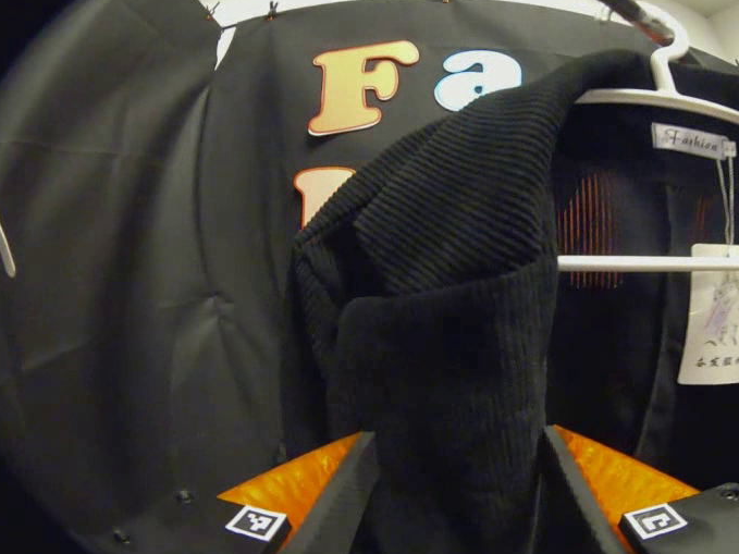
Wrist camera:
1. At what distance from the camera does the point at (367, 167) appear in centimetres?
17.1
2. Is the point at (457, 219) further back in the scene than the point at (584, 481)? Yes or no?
yes
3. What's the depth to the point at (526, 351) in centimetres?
11.6
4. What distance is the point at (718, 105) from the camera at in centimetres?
8.7
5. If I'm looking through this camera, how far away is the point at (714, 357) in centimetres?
10.8
